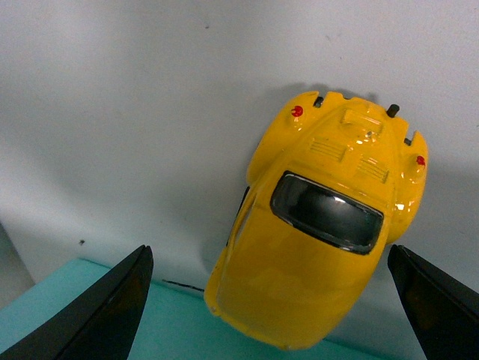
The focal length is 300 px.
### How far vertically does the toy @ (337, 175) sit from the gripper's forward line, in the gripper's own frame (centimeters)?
up by 3.6

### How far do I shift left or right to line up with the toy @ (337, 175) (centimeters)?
right by 1.4

